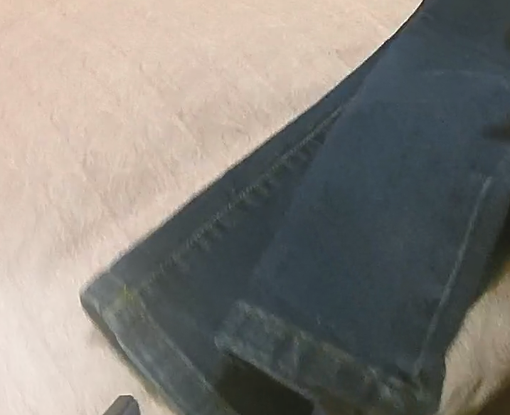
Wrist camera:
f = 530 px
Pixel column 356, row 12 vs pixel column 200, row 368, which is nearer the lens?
pixel column 200, row 368
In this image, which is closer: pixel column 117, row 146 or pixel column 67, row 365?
pixel column 67, row 365
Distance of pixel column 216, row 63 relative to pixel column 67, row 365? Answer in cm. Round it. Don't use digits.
twenty-four centimetres
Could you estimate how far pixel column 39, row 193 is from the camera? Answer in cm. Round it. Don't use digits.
thirty centimetres
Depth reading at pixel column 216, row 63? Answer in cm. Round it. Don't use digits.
thirty-eight centimetres
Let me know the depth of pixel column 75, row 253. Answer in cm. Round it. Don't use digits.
twenty-eight centimetres
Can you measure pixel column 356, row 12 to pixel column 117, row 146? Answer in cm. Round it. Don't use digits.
twenty-four centimetres
